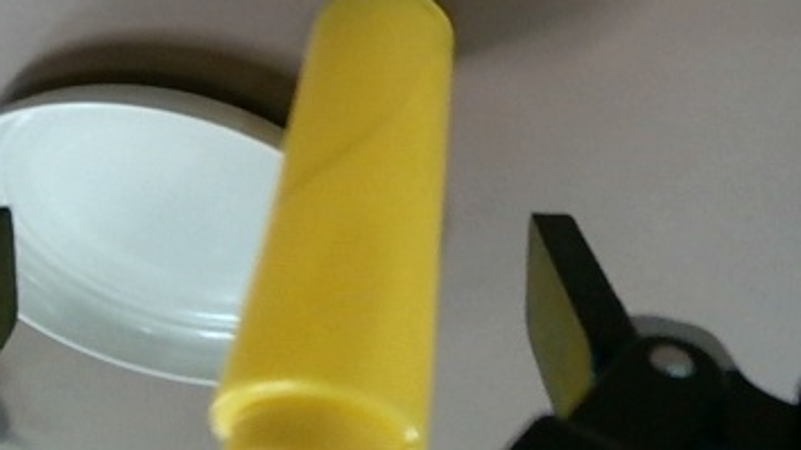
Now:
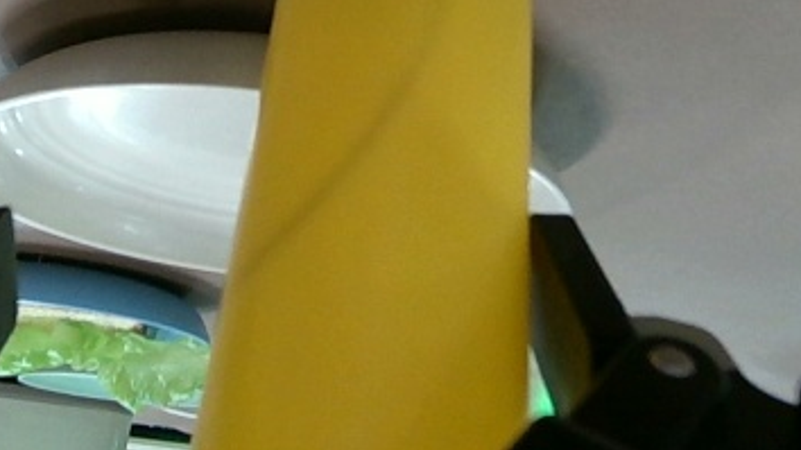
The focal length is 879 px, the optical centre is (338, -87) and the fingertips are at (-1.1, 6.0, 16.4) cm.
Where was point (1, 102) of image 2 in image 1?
[18, 111]
